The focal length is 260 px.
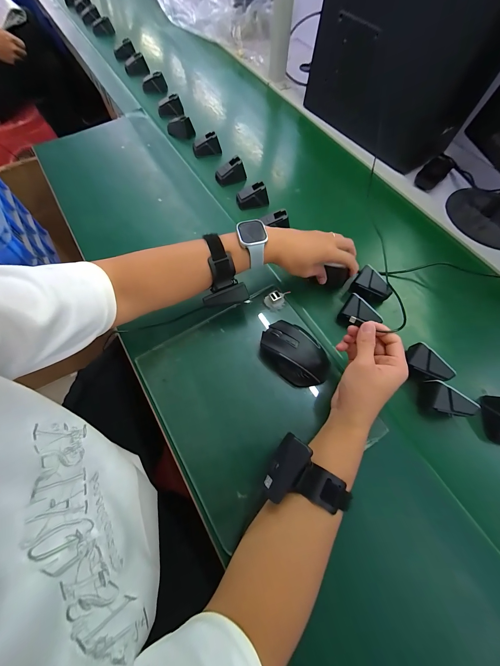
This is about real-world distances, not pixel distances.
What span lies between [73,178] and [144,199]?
0.615 ft

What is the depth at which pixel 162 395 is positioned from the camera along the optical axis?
40.4 centimetres

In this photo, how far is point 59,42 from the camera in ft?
3.604

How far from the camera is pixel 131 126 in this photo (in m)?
0.665

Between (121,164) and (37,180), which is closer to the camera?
(121,164)

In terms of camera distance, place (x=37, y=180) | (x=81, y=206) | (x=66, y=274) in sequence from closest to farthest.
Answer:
(x=66, y=274)
(x=81, y=206)
(x=37, y=180)

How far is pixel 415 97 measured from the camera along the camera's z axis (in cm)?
60.3

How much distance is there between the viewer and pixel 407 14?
0.493m

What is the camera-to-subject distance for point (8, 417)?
0.233 m

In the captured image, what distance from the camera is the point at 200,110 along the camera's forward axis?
1005 millimetres

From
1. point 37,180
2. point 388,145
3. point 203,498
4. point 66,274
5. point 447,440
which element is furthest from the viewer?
point 37,180

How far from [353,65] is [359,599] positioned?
42.50 inches

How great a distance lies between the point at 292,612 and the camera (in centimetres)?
24.7

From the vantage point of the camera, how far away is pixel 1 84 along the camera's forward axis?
1.175m

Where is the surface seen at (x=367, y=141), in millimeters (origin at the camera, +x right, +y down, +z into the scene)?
(325, -529, 715)

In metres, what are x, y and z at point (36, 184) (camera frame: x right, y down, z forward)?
(-0.723, -0.504, 0.879)

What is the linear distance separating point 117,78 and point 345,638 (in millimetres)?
1432

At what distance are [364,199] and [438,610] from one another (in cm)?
77.2

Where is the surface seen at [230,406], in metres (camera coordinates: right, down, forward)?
(-0.030, 0.114, 0.403)

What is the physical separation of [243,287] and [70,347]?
0.239 metres

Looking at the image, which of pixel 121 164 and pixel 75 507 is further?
pixel 121 164

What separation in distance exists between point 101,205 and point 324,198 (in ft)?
1.673
